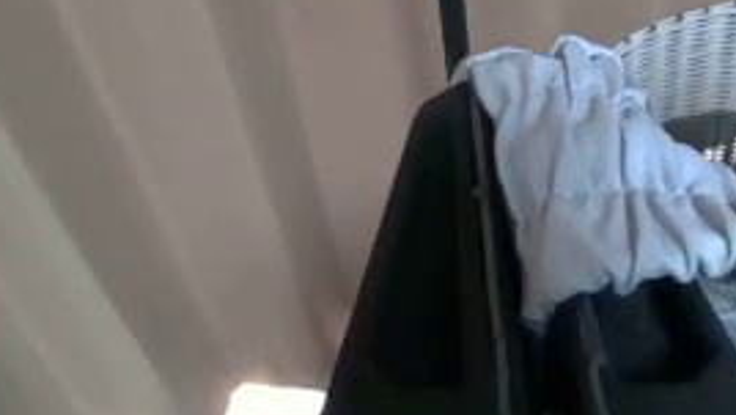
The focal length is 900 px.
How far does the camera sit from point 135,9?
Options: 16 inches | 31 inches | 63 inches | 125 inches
31 inches

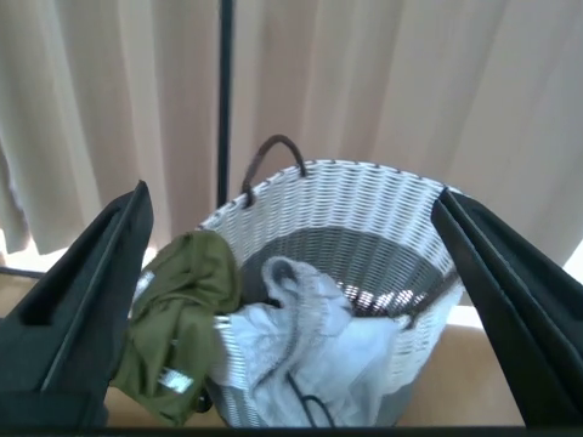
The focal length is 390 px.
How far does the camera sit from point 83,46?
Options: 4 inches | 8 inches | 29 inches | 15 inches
29 inches

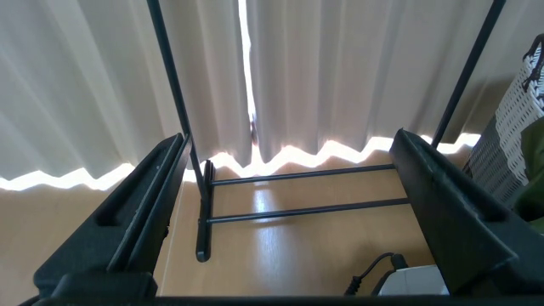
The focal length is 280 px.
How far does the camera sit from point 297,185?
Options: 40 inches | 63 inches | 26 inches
40 inches

